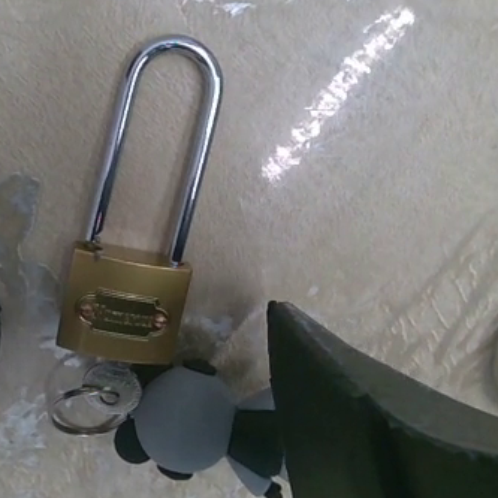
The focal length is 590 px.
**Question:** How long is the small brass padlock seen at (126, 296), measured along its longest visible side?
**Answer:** 8 centimetres.

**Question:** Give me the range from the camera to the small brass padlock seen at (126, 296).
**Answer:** 14 centimetres.

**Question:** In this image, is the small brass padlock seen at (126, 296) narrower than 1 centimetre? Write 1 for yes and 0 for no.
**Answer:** 0

